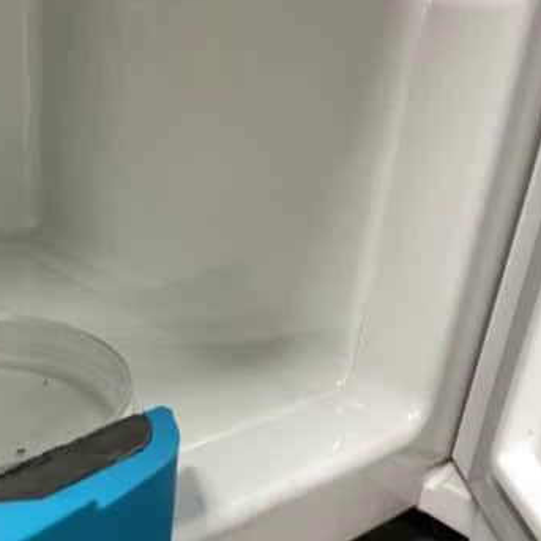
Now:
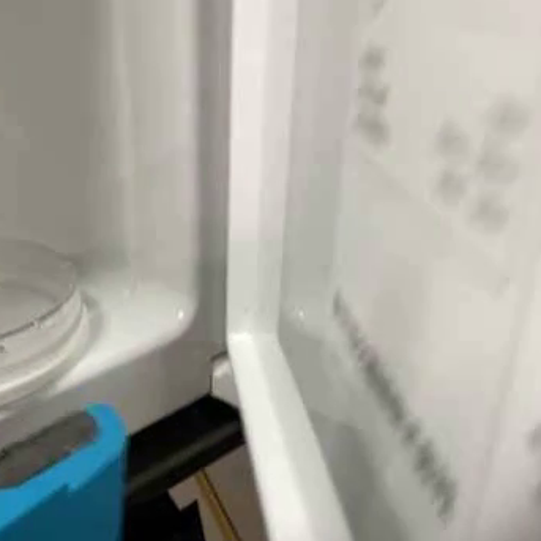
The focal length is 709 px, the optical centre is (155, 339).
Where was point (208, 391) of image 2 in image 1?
[414, 505]
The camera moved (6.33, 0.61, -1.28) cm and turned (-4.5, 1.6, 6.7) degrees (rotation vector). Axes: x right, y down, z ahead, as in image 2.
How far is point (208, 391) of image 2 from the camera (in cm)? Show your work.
Match in image 1: (414, 505)
Lens distortion: small
With the camera's turn undone = (414, 505) rotated by (4.5, -1.6, -6.7) degrees = (402, 417)
Shift in x = 402 - 208 = 194 px
Pixels from centre = 402 - 155 = 247 px
Depth = (focal length * move right - pixels from centre * move ahead) / shift = (709 * 6.33 - 247 * (-1.28)) / 194 = (4487.97 - (-316.16)) / 194 = 4804.13 / 194 = 24.8 cm
